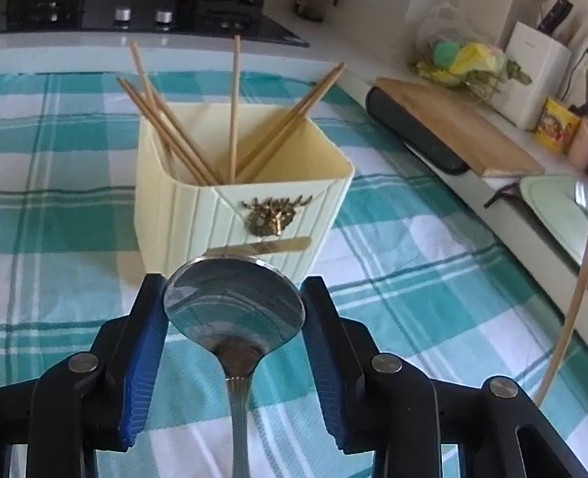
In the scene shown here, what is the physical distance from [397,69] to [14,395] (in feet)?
3.370

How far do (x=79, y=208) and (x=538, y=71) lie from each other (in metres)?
0.997

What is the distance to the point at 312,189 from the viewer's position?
0.984 feet

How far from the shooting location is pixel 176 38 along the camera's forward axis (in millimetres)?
681

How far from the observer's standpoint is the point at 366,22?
1.012m

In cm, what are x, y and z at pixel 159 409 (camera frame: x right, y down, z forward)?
(-9.0, 12.4, 25.6)

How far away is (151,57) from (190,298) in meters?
0.652

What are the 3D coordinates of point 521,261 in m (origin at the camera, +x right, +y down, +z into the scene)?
(0.321, 0.041, 0.502)

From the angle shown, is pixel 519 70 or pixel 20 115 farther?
pixel 519 70

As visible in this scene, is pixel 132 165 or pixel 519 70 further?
pixel 519 70

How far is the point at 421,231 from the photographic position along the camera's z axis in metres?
0.508

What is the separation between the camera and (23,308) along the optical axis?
0.881 ft

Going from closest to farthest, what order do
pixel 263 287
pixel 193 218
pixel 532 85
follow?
1. pixel 263 287
2. pixel 193 218
3. pixel 532 85

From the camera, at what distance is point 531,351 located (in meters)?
0.399

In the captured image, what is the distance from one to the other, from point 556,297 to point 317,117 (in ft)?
1.612

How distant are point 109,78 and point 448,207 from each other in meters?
0.590

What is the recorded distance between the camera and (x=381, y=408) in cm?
7.7

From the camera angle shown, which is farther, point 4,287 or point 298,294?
point 4,287

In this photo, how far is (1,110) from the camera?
0.445 m

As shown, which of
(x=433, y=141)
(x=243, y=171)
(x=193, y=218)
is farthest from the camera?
(x=433, y=141)

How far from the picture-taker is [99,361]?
0.077 m

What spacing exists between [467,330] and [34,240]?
1.463 ft

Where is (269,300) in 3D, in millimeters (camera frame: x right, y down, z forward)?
(-6, 17, 108)
